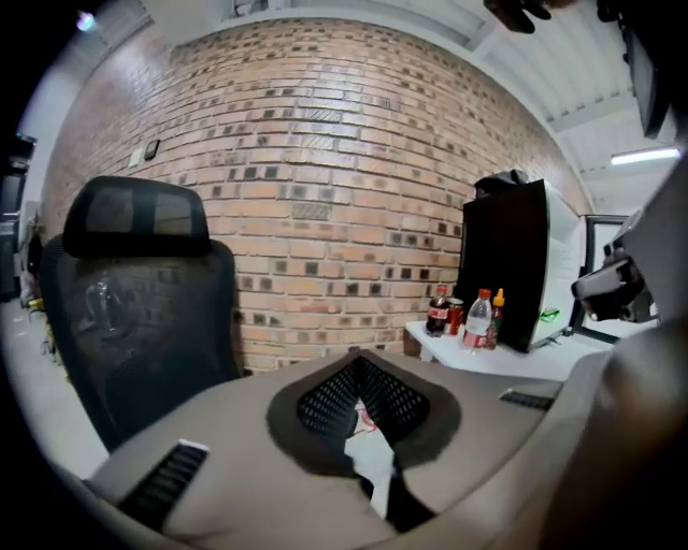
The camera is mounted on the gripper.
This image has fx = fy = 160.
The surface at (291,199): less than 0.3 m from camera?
No.
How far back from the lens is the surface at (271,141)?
The surface at (271,141) has a depth from the camera of 0.429 m.
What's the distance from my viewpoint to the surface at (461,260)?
From the viewpoint of this photo, the surface at (461,260) is 0.585 m away.
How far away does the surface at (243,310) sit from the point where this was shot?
The camera's distance to the surface at (243,310) comes out to 0.480 m.
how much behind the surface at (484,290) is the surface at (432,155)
The range offset of the surface at (432,155) beyond the surface at (484,290) is 0.171 m.
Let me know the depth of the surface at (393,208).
Seen from the camera, the surface at (393,208) lies at a depth of 0.529 m.
